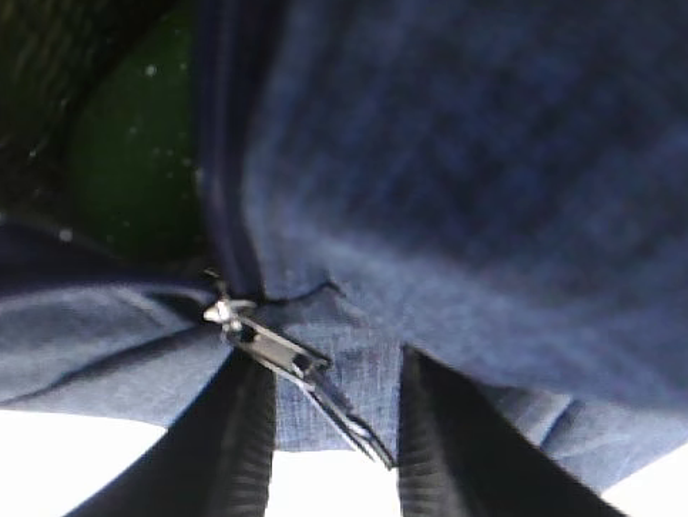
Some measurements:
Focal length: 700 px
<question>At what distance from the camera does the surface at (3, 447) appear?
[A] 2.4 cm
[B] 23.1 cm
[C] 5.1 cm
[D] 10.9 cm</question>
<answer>[B]</answer>
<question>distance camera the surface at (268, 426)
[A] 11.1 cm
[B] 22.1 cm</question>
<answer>[A]</answer>
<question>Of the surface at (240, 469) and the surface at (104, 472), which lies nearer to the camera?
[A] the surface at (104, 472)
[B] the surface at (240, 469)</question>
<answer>[B]</answer>
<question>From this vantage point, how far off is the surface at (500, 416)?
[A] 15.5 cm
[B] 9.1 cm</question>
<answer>[B]</answer>
